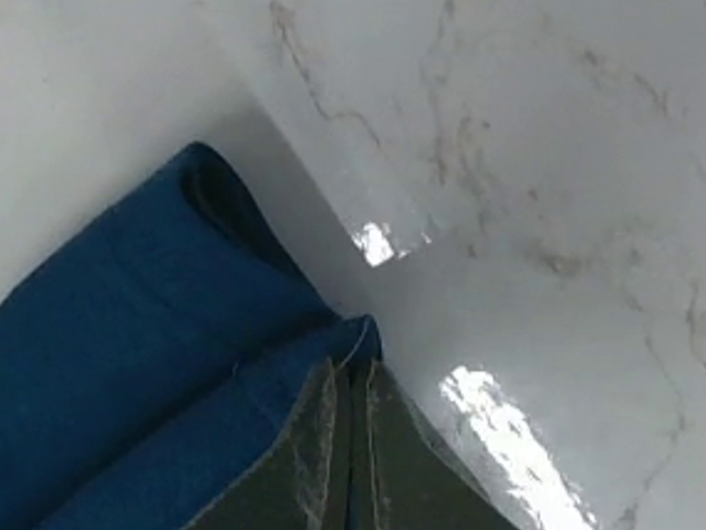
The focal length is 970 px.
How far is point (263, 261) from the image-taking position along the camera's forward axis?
0.169 metres

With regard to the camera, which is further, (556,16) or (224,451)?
(224,451)

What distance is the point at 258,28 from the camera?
16.1 centimetres

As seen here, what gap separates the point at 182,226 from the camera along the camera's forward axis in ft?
0.559

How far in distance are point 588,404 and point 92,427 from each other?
3.80 inches

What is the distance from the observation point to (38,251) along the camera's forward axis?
0.190m

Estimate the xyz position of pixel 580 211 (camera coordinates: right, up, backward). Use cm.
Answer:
(3.6, 0.8, -15.2)

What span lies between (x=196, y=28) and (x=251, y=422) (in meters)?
0.070

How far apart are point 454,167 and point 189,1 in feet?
0.175

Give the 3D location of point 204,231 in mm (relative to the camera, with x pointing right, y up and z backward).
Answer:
(-26, 6, -169)

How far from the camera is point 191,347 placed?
17.9 centimetres

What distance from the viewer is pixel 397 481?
9.8cm

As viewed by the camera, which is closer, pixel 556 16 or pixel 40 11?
pixel 556 16

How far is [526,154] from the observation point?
0.500ft

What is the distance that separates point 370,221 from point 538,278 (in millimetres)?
30

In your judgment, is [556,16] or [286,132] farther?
[286,132]

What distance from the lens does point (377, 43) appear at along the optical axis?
15.5 centimetres

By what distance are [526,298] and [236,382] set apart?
56 mm

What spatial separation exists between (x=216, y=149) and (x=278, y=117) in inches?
0.54

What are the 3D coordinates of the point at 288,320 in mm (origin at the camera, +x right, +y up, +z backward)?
(-11, -10, -172)

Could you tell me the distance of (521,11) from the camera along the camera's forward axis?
146 mm
